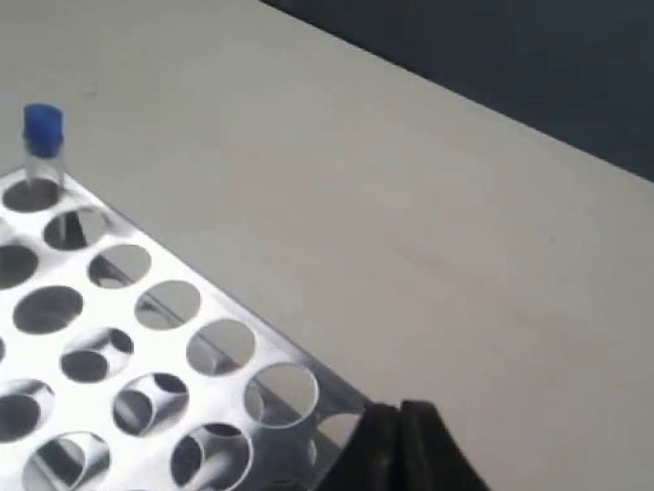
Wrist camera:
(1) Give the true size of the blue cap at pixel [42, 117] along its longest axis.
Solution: Roughly 1.8 centimetres.
